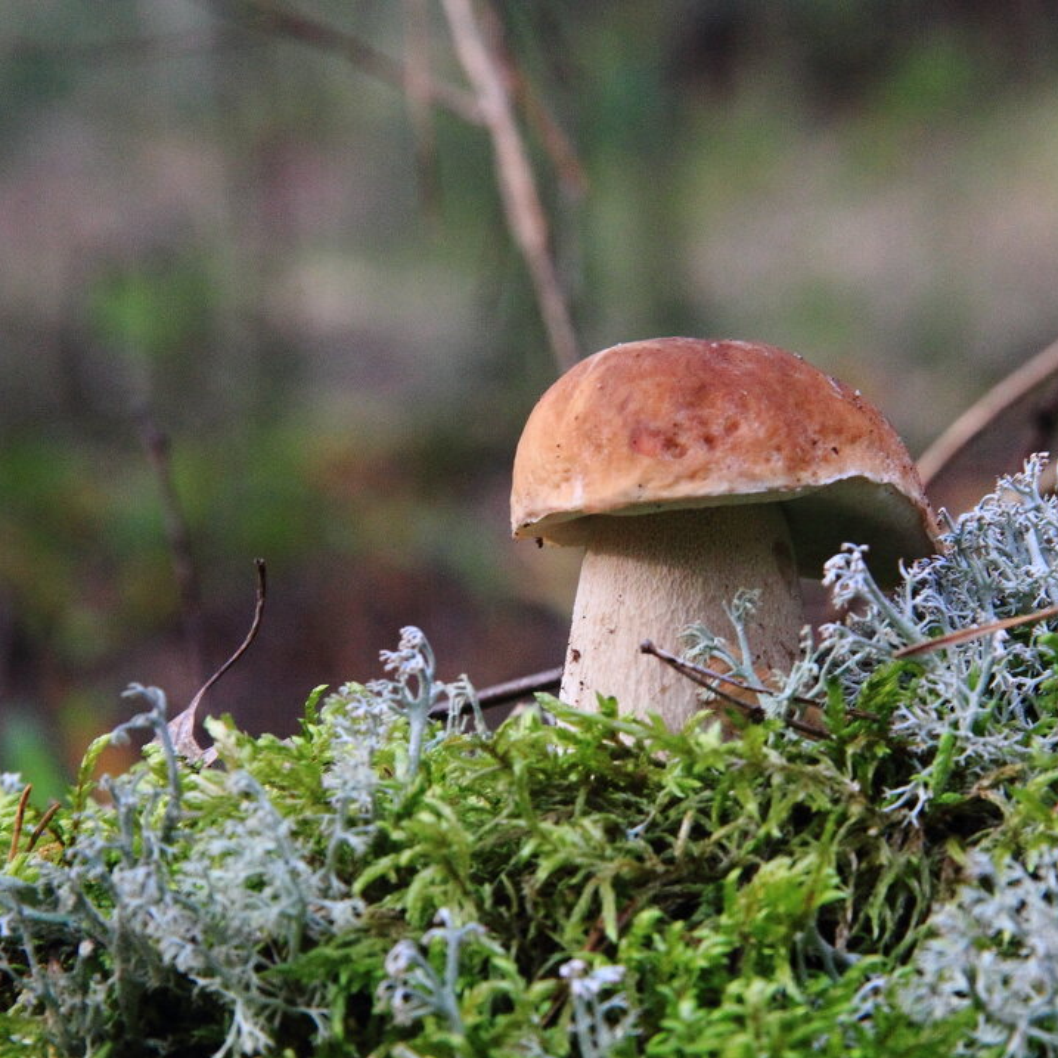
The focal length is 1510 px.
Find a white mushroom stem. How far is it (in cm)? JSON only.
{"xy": [676, 596], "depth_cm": 28.6}
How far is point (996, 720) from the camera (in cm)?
23.7
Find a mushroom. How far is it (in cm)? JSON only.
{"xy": [701, 499], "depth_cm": 25.9}
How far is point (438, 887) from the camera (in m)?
0.216
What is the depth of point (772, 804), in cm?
22.7
